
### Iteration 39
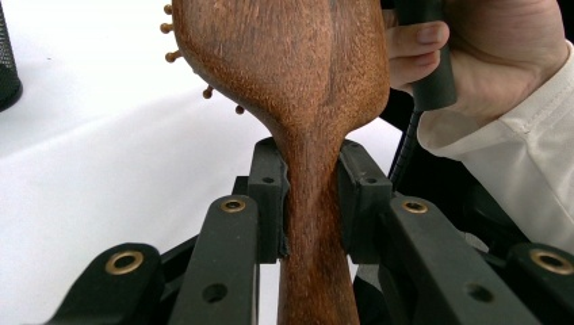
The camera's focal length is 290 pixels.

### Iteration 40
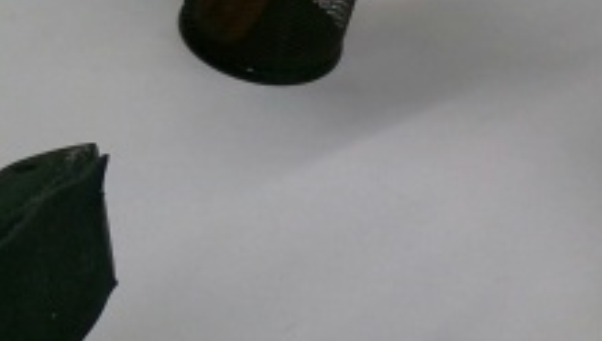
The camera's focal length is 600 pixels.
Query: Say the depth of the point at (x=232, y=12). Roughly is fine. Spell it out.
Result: two hundred sixty-four millimetres
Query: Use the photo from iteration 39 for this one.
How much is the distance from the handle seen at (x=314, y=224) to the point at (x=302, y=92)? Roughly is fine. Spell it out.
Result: forty-two millimetres
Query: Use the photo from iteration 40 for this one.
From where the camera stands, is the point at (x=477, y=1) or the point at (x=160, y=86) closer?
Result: the point at (x=160, y=86)
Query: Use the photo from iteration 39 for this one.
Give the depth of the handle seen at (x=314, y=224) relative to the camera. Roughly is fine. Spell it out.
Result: eighty-nine millimetres
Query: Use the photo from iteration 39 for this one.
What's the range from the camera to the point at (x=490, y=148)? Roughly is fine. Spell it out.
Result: two hundred twenty-five millimetres
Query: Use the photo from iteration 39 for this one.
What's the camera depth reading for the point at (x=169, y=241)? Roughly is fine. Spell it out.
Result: two hundred two millimetres
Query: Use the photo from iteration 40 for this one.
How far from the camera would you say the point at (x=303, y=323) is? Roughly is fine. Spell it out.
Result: two hundred millimetres
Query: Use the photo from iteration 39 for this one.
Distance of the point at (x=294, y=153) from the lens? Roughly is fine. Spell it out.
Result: ninety-four millimetres
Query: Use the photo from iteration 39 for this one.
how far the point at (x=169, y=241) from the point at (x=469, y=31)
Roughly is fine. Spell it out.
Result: two hundred thirty-nine millimetres
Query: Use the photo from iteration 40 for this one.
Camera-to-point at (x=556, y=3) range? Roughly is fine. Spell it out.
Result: four hundred nineteen millimetres
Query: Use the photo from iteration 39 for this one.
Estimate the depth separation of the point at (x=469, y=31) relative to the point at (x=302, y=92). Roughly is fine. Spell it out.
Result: eighty-eight millimetres
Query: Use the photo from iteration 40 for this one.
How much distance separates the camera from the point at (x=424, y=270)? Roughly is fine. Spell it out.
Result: two hundred twenty-six millimetres
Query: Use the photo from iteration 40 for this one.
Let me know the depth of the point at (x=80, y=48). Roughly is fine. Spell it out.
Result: two hundred seventy-five millimetres
